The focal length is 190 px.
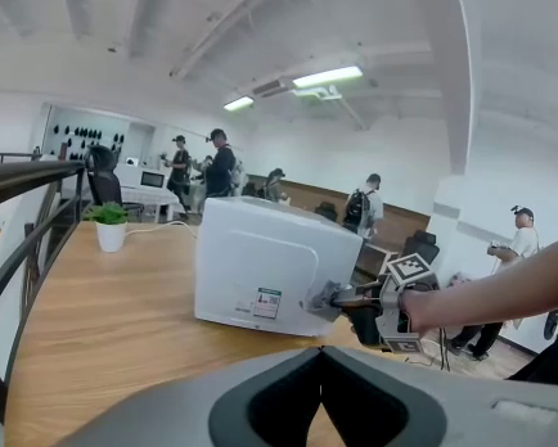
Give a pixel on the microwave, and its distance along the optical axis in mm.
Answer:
(259, 270), 362 mm

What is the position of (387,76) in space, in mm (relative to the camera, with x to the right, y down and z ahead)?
(1493, -2291, 2307)

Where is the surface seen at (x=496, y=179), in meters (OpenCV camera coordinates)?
(3.111, -0.794, 1.764)

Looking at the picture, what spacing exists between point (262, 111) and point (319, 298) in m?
5.814

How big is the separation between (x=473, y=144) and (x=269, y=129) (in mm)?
4819

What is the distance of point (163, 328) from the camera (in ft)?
1.133

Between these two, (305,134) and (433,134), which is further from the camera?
(305,134)

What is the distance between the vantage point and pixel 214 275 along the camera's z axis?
0.365 meters

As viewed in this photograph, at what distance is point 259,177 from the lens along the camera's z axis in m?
5.429

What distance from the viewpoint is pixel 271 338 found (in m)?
0.379

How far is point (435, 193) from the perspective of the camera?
2.493 meters

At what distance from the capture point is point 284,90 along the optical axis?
3.207m

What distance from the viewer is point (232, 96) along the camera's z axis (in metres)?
4.987

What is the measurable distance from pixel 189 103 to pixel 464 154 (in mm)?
6215

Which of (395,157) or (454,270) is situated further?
(395,157)

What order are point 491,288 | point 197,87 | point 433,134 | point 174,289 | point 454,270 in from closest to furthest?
point 491,288, point 174,289, point 454,270, point 433,134, point 197,87

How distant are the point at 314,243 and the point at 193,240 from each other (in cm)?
73.3

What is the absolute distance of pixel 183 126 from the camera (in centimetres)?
510.1
